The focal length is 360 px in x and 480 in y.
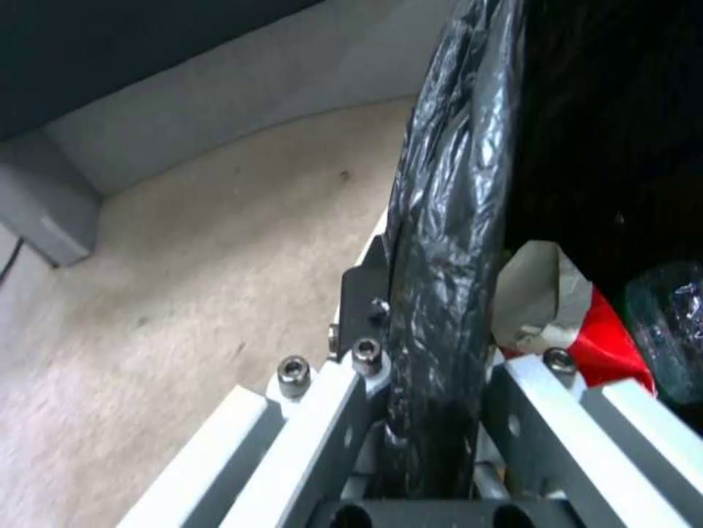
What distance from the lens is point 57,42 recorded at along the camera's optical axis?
15.46 inches

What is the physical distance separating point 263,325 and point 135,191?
0.380 meters

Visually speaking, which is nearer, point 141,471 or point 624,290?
point 624,290

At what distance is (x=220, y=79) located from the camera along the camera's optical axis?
56.5cm

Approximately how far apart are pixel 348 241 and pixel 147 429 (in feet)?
0.950

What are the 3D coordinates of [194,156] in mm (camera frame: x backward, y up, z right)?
(-641, 147, -280)

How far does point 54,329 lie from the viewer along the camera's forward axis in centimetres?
52.2

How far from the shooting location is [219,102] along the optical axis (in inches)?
23.23

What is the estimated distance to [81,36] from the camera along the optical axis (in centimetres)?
39.6

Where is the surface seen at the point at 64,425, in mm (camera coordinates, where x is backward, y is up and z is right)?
(-434, -149, -352)

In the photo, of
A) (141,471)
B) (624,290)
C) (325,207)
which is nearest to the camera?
(624,290)

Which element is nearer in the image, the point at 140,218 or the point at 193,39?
the point at 193,39

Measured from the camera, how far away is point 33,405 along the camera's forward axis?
0.460 m

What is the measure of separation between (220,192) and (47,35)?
253 millimetres

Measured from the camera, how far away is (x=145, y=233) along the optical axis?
578 mm

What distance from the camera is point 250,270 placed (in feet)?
1.575

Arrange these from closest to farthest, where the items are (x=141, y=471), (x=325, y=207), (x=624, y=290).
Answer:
(x=624, y=290)
(x=141, y=471)
(x=325, y=207)

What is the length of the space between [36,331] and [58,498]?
0.235 meters

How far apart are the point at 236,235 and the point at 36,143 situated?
321 millimetres

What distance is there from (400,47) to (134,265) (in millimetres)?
483

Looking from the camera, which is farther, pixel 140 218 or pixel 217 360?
pixel 140 218

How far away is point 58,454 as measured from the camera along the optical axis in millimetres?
416

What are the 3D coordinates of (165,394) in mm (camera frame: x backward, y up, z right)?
(-419, -115, -217)
